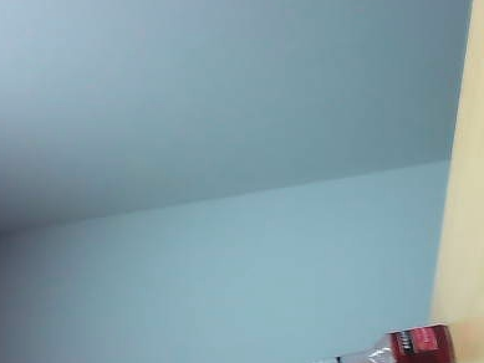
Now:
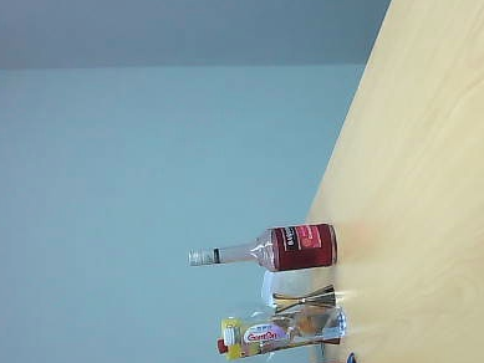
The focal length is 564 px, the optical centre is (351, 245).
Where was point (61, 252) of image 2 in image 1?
[226, 361]
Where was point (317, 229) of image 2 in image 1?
[433, 331]
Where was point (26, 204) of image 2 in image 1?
[197, 319]
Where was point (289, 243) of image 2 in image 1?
[405, 347]
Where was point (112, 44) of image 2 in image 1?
[260, 172]
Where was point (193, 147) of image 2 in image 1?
[333, 252]
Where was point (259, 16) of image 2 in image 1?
[382, 127]
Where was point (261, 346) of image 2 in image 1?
out of view
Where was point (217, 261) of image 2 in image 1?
out of view
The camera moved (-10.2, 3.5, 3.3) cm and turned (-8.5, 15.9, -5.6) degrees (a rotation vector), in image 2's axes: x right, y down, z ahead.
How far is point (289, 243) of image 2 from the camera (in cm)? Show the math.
Same point in image 1: (405, 347)
Lens distortion: small
Corrected for the turn = (405, 347) rotated by (8.5, -15.9, 5.6) degrees = (241, 260)
Shift in x = 241 - 289 = -48 px
Pixels from centre = 241 - 351 = -110 px
Depth = (focal length × move right - pixels from centre × move ahead) / shift = (564 × (-10.2) - (-110) × 3.3) / (-48) = (-5752.8 - (-363)) / (-48) = -5389.8 / (-48) = 112.3 cm
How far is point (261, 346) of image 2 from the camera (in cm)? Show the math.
Same point in image 1: out of view, so can't triangulate
Estimated depth ≈ 114.4 cm
